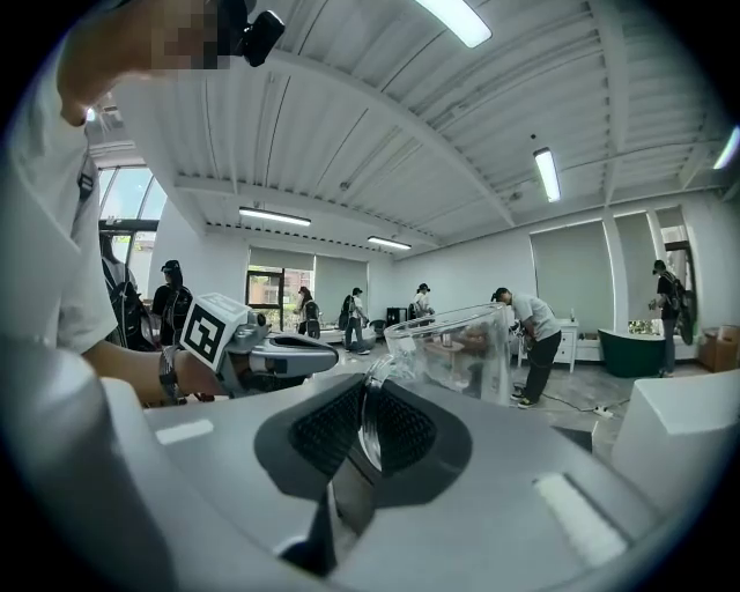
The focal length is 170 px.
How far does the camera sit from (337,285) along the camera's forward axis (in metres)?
5.103

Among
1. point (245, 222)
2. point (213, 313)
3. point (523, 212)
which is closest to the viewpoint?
point (213, 313)

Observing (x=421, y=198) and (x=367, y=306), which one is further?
(x=367, y=306)

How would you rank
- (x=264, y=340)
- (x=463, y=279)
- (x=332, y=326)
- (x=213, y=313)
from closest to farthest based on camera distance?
(x=213, y=313), (x=264, y=340), (x=463, y=279), (x=332, y=326)

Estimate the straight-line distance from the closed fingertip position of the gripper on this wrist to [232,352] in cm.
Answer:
15.1

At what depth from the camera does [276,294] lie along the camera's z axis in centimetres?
427.7

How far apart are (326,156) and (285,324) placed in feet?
13.166

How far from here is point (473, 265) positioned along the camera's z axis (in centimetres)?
382.2

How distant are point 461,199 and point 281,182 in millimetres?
2869

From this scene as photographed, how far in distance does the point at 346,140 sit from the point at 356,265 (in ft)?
12.994

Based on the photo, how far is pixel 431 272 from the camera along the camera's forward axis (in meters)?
4.758

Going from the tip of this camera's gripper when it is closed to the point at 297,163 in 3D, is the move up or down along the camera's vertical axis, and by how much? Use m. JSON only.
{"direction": "up", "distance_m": 1.657}

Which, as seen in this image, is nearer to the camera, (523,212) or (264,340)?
(264,340)

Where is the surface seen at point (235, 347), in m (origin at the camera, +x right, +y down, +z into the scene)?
(-0.150, 0.064, 0.161)

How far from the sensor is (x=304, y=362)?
0.617 ft

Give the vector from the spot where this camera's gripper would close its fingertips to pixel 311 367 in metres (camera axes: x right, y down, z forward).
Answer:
(-0.063, 0.038, 0.086)

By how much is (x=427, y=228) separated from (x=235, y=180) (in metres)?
3.681

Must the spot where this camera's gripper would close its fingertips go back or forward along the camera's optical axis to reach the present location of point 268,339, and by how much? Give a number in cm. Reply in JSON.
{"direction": "forward", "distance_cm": 10.1}

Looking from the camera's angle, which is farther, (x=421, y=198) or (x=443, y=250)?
(x=443, y=250)

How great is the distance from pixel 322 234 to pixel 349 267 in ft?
4.615

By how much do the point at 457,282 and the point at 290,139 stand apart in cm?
431.9

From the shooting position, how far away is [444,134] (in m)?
1.389

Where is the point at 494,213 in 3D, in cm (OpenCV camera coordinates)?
(242.6, -151.4, 284.8)

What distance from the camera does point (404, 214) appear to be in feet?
10.493

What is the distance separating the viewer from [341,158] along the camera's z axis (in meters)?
1.817

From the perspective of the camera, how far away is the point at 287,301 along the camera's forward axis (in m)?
4.421

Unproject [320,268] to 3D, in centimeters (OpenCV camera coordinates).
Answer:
(-142.4, -61.8, 486.4)
